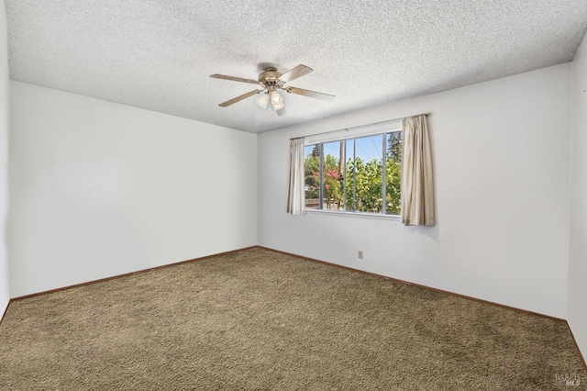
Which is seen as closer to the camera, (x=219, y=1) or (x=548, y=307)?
(x=219, y=1)

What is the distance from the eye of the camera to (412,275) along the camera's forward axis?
11.6ft

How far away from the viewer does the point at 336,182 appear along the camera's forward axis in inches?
182

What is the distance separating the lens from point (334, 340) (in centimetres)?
222

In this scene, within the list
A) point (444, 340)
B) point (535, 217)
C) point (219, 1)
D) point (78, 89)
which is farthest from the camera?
point (78, 89)

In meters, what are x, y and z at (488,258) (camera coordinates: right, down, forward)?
(2.22, 0.71, 2.96)

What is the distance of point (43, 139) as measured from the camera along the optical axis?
321 centimetres

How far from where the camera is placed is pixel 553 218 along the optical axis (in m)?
2.59

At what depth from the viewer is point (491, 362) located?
196 cm

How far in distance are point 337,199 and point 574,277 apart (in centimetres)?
296

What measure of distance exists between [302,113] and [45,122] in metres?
3.41

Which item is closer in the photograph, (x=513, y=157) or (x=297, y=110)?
(x=513, y=157)

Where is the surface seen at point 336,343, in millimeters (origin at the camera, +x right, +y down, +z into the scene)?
(359, 1246, 2186)

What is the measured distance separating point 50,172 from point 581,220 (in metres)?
5.56

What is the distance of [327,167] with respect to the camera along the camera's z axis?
4801mm

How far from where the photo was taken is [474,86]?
304 centimetres

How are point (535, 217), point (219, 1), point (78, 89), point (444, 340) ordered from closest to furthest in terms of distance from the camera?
point (219, 1), point (444, 340), point (535, 217), point (78, 89)

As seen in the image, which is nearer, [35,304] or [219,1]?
[219,1]

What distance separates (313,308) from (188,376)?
1400mm

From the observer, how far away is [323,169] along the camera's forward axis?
4875 mm

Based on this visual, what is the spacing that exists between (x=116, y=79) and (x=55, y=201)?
5.73 ft

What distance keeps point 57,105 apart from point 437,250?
5.19 metres

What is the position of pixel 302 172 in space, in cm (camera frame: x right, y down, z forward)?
(16, -43, 481)
